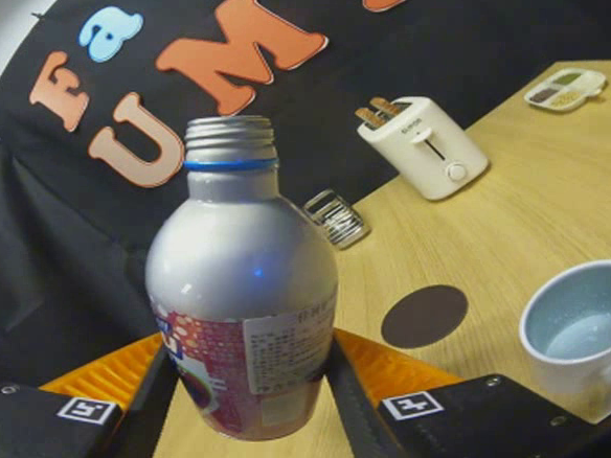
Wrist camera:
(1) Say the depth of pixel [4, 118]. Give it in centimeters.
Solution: Roughly 97.7 cm.
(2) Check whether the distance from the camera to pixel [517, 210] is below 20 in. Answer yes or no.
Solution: Yes
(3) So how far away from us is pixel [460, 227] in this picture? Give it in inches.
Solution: Around 17.0 in.
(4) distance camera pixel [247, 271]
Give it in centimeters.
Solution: Somewhere near 9.6 cm.
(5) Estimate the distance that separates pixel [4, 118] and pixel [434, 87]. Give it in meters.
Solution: Estimated: 1.635 m.
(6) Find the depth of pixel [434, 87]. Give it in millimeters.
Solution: Around 749 mm.
